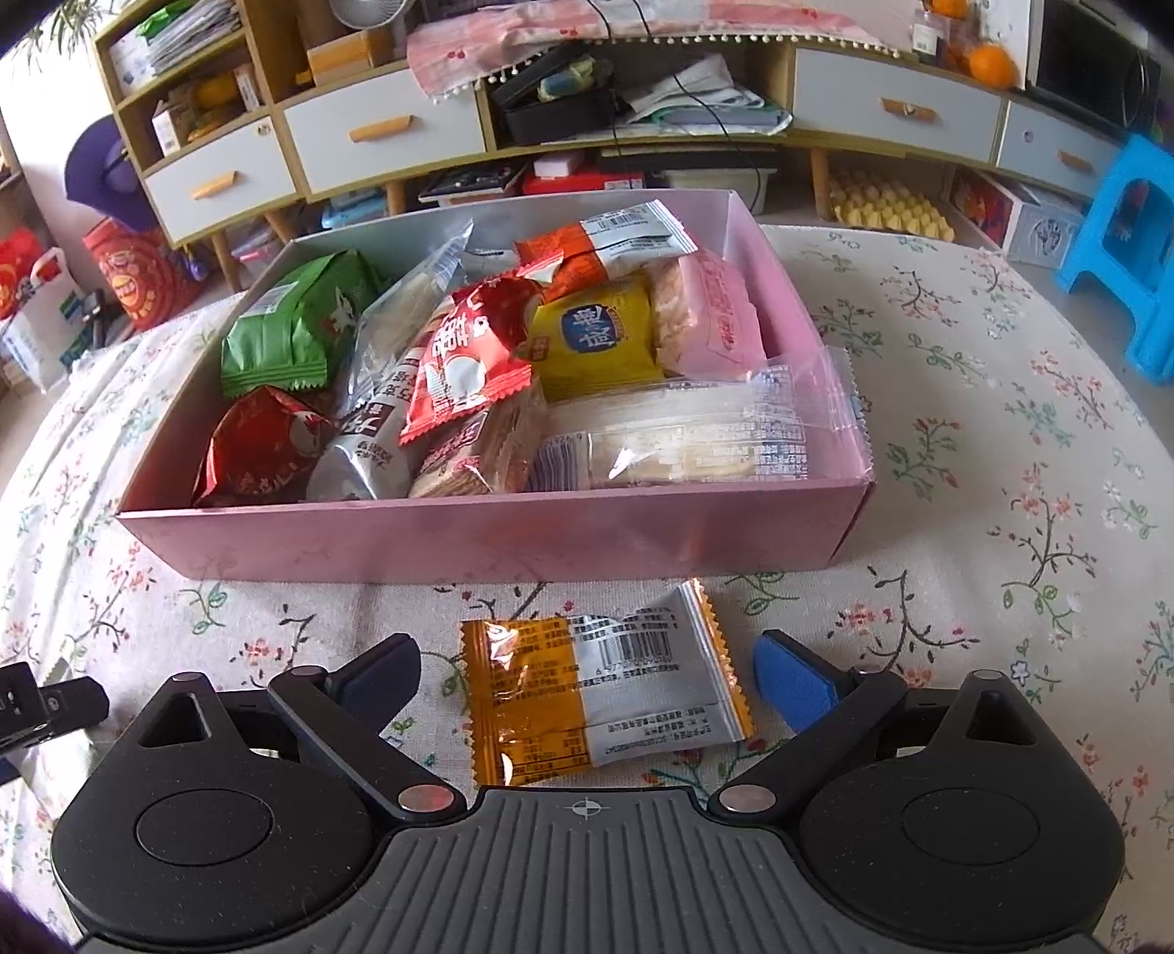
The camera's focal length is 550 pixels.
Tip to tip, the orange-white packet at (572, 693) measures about 0.072 m.
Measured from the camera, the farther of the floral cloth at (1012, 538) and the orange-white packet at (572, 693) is the floral cloth.
